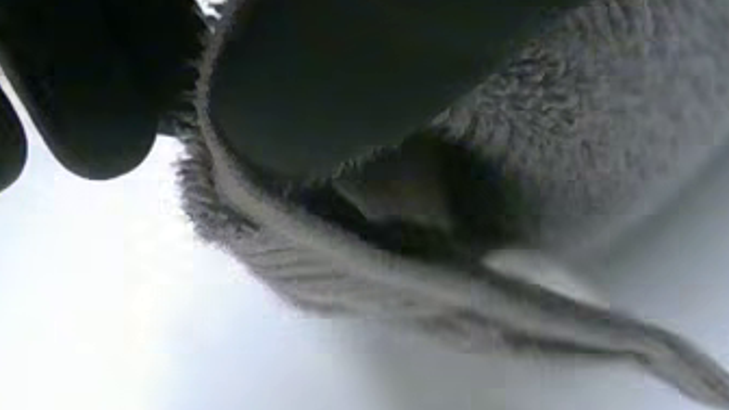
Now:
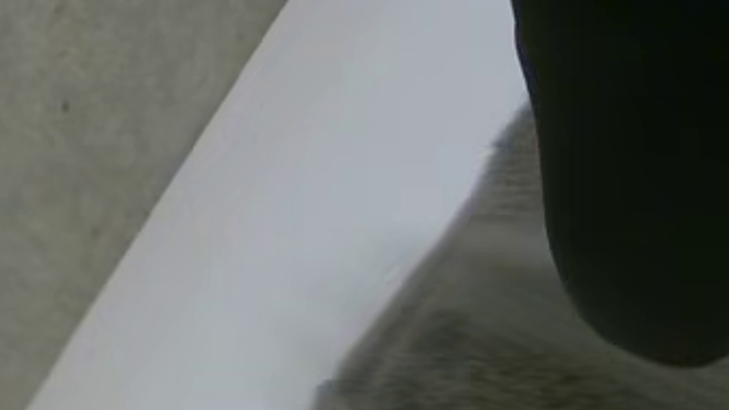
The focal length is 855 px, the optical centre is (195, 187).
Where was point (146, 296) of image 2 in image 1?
out of view
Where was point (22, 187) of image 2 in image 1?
out of view
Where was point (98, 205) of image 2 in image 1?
out of view
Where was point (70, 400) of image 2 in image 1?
out of view
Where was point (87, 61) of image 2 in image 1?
out of view
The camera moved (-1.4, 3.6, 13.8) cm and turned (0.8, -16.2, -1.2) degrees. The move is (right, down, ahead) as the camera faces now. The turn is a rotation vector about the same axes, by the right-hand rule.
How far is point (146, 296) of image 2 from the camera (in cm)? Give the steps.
In image 1: out of view, so can't triangulate
Depth ≈ 57.3 cm
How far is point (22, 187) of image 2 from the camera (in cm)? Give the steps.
In image 1: out of view, so can't triangulate
Depth ≈ 63.5 cm
